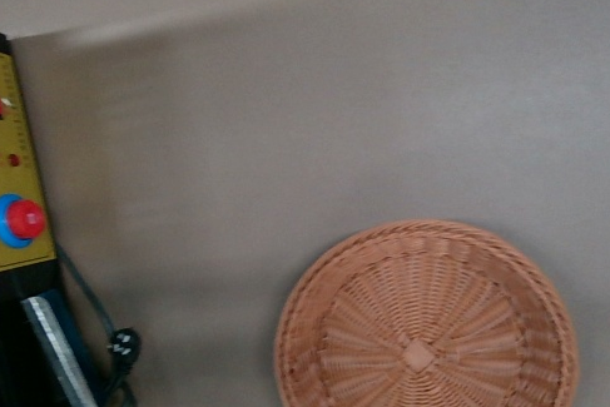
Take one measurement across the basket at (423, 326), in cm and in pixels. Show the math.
Physical size ≈ 29.2 cm
Edges: (275, 357), (576, 351)
Size in pixels = √((576 − 275)² + (357 − 351)²) = 301 px
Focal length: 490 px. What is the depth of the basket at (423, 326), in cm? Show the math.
Distance from the camera = focal length × physical size / size in pixels = 490 × 29.2 / 301 = 47.5 cm
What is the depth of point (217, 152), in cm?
53.5
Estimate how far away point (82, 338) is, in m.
0.60
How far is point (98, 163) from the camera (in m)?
0.56
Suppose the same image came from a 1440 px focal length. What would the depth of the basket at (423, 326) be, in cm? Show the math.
Distance from the camera = focal length × physical size / size in pixels = 1440 × 29.2 / 301 = 139.7 cm
